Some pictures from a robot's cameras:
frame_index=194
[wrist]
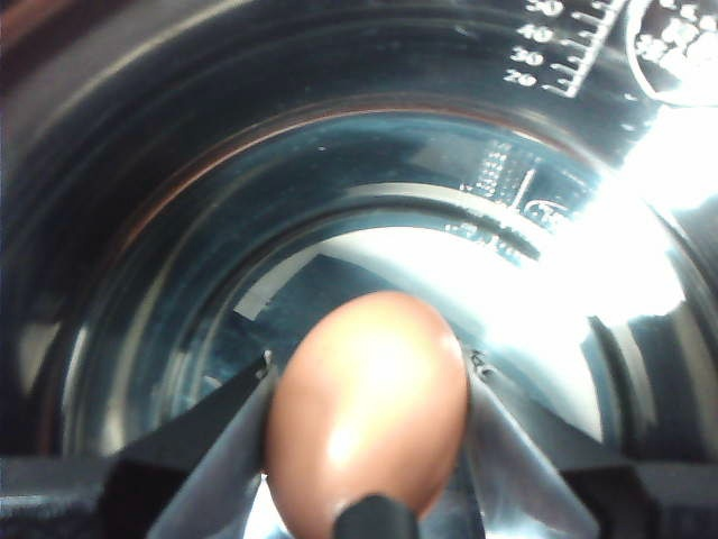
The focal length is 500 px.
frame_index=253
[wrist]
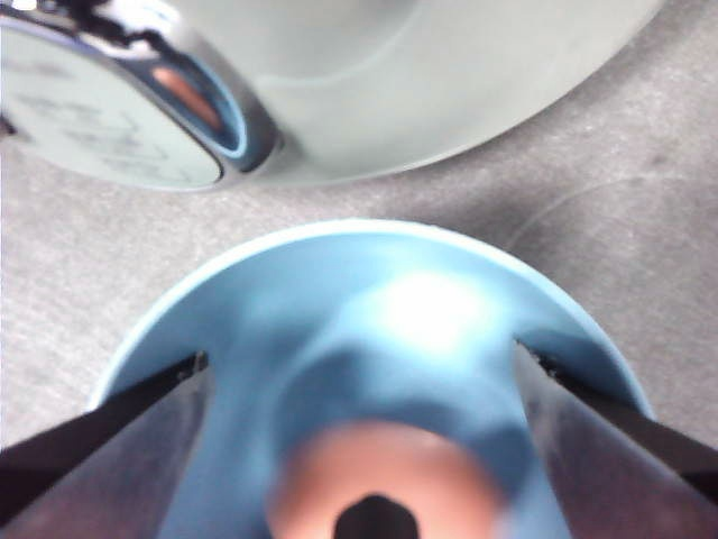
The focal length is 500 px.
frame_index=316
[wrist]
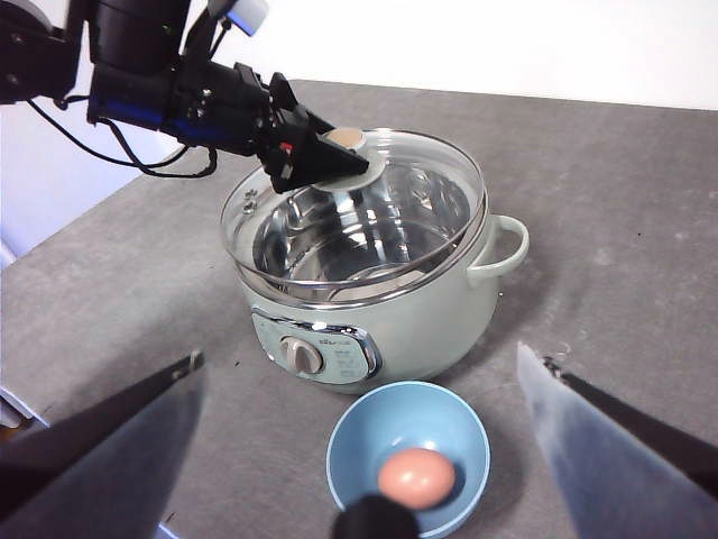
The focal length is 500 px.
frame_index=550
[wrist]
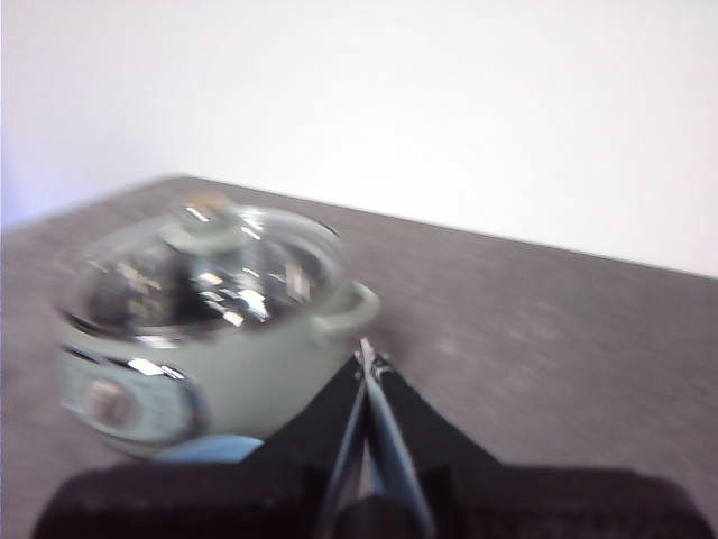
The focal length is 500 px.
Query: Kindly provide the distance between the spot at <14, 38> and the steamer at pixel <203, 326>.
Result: About 119.1 centimeters
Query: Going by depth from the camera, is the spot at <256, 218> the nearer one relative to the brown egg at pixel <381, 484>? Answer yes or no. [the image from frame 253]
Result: No
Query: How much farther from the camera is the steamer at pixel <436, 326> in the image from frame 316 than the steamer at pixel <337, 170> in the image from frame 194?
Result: 25.7 centimeters
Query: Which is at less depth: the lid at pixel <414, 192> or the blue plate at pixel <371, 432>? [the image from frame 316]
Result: The blue plate
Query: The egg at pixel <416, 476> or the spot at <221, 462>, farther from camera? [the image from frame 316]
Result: The spot at <221, 462>
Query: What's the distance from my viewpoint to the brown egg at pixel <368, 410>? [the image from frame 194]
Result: About 9.7 centimeters
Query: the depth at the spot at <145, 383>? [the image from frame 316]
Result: About 10.7 centimeters
